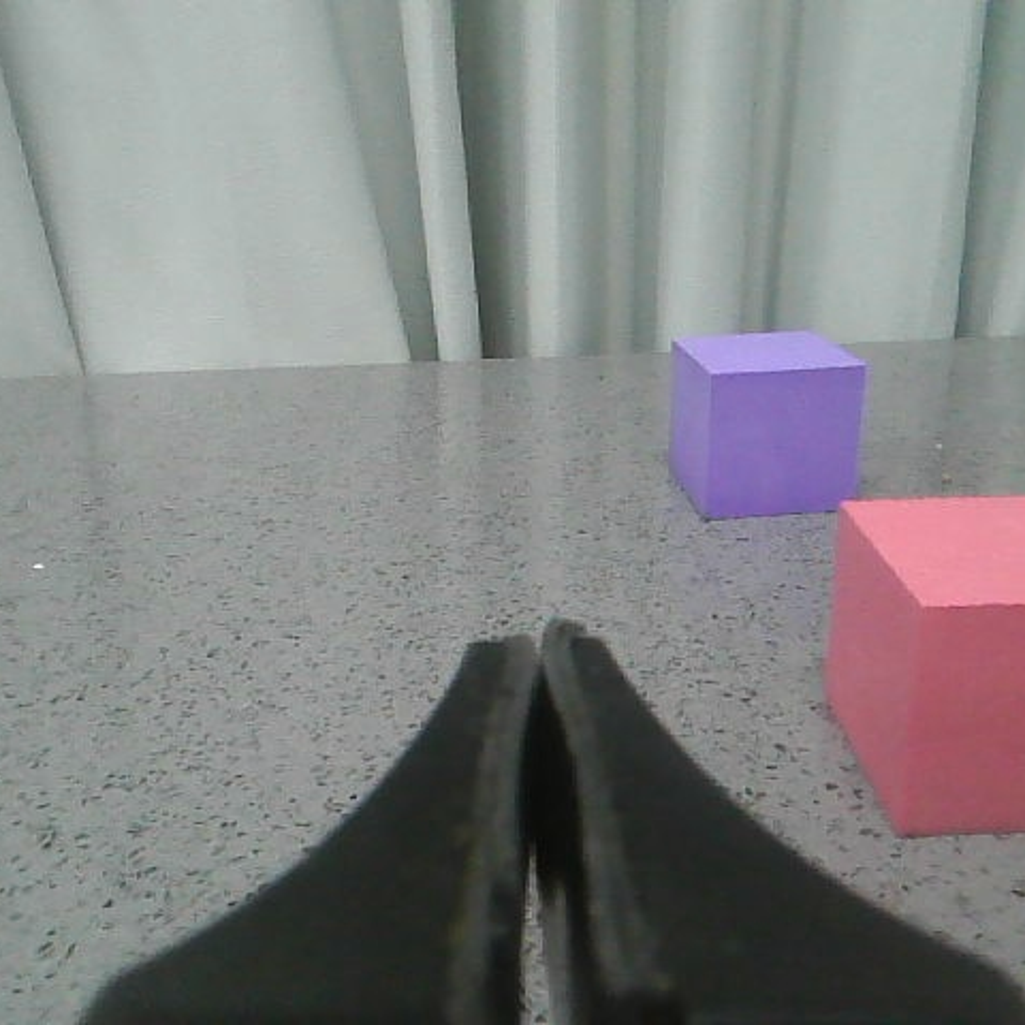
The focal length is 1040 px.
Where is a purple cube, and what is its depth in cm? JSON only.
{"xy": [767, 419], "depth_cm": 40.0}
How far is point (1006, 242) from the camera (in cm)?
67.1
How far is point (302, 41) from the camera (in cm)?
58.4
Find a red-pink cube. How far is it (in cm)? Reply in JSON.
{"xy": [1002, 656], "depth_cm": 22.4}
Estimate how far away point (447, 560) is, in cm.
38.3
